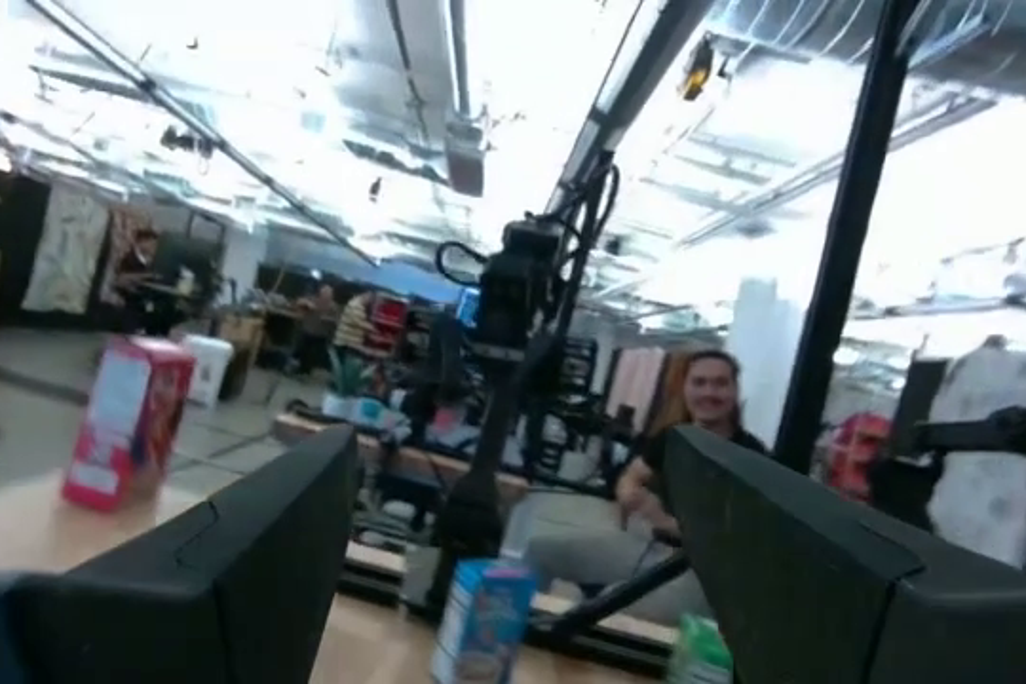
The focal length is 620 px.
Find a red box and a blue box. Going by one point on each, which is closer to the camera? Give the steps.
Red box: pixel (137, 401), depth ≈ 46.0 cm
Blue box: pixel (487, 614), depth ≈ 61.6 cm
Depths: 46.0 < 61.6
Closer: red box
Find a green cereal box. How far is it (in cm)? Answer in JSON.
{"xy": [702, 639], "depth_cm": 58.9}
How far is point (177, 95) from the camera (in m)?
5.161
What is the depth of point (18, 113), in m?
4.700
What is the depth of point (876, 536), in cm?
6.6
